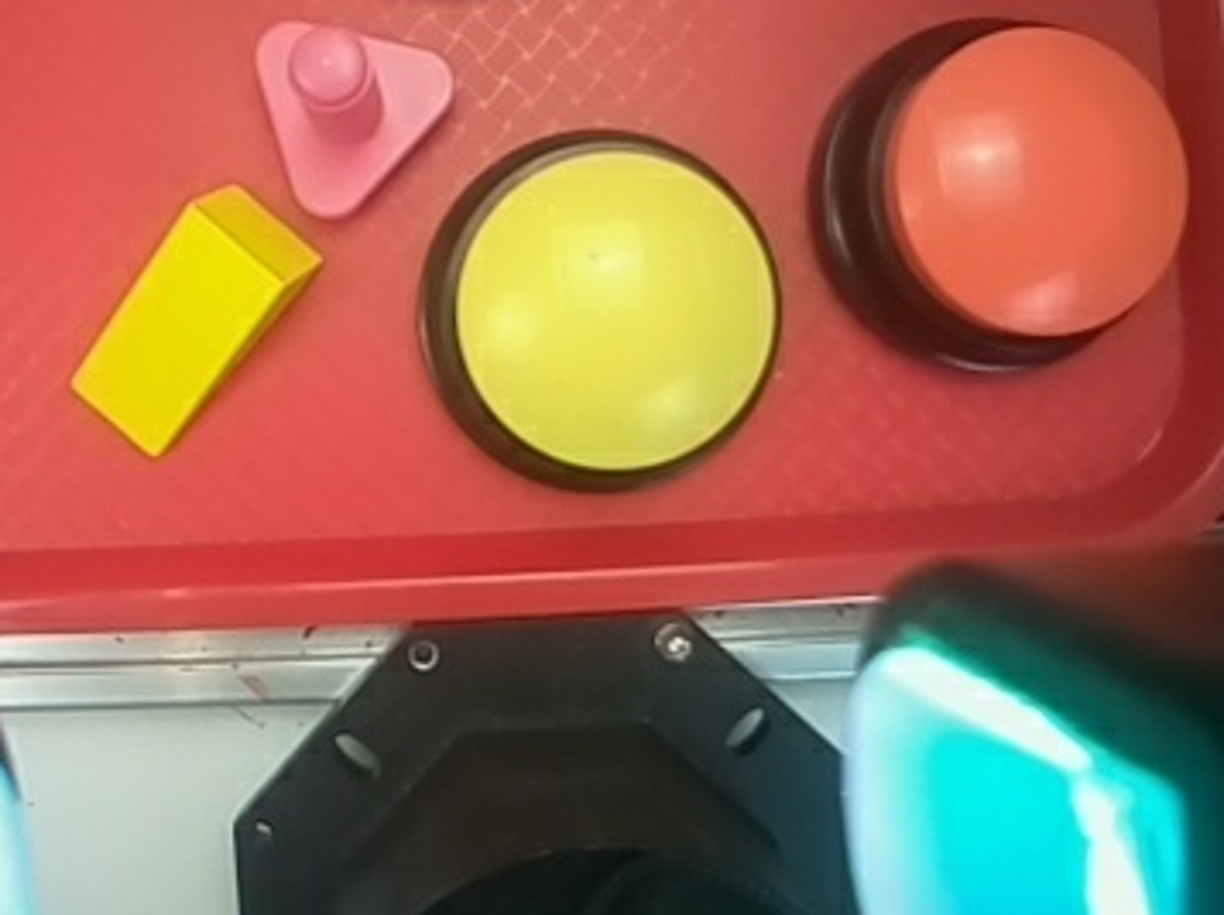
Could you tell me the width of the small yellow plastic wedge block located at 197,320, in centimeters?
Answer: 3.1 centimeters.
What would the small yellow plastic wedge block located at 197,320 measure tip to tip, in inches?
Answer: 2.5 inches.
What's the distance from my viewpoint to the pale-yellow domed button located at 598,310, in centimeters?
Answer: 24.4 centimeters.
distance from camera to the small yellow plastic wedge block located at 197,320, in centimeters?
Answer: 26.2 centimeters.
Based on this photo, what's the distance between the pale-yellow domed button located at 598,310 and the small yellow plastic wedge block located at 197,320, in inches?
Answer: 3.6 inches.
